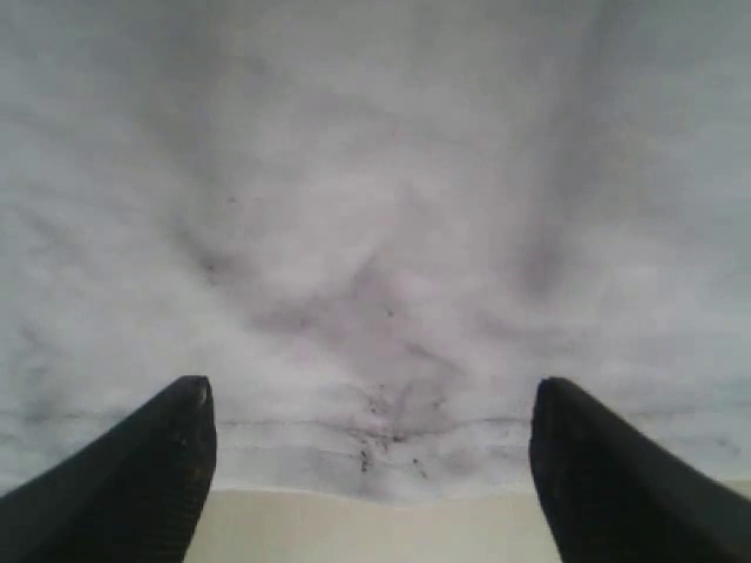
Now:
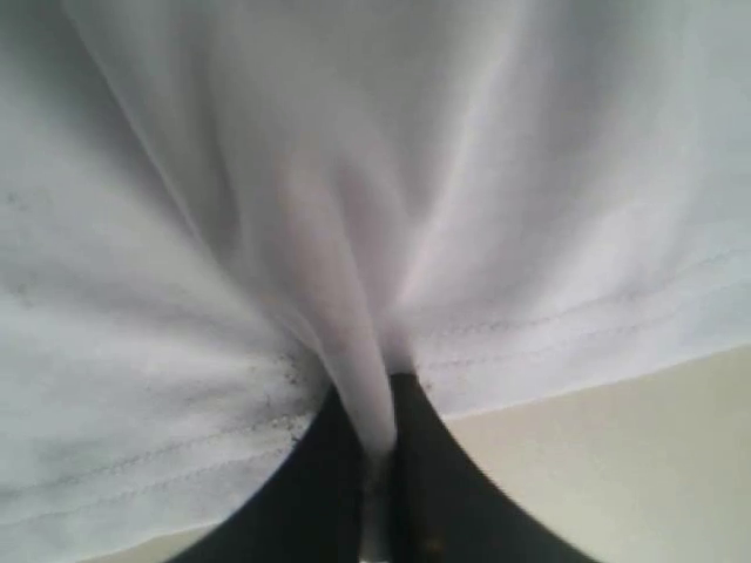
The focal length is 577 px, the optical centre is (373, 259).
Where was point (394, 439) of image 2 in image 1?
on the gripper
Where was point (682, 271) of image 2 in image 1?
out of view
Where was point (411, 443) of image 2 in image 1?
on the gripper
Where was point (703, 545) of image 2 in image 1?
out of view
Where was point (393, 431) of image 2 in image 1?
on the gripper
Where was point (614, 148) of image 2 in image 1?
out of view
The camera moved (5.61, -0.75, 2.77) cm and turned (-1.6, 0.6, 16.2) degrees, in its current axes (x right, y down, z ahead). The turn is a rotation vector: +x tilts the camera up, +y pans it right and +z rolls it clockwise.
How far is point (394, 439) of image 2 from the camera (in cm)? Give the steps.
In image 1: it moves with the camera, so can't triangulate
Estimated depth ≈ 9.2 cm
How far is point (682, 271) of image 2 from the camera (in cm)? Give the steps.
In image 1: out of view, so can't triangulate
Estimated depth ≈ 11.7 cm
